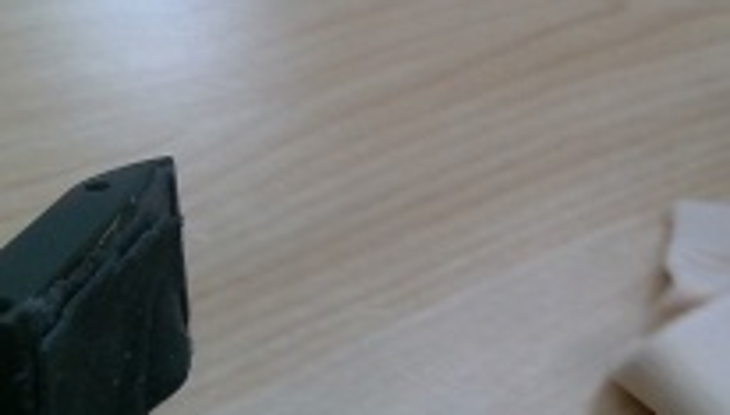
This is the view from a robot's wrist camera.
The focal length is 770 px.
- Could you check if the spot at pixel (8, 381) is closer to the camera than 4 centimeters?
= nope
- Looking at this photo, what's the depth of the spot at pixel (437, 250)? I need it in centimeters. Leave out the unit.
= 18.2
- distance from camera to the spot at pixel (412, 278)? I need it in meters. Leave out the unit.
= 0.176
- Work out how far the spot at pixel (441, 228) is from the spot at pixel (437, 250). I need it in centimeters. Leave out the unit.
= 0.7
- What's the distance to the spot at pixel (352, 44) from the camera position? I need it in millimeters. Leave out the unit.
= 232
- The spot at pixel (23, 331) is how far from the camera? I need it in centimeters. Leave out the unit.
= 6.5
